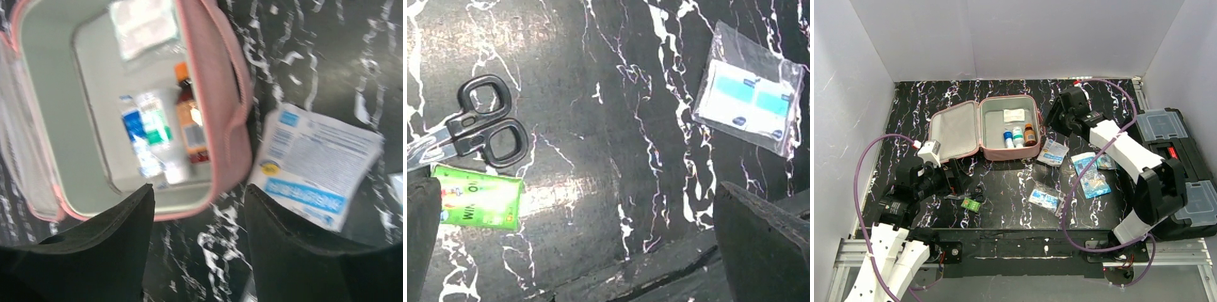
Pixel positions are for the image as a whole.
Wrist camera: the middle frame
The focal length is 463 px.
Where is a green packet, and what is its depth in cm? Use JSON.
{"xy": [477, 197], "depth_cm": 28.3}
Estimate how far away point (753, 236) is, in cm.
11.7
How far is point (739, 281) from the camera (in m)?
0.126
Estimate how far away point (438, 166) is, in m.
0.278
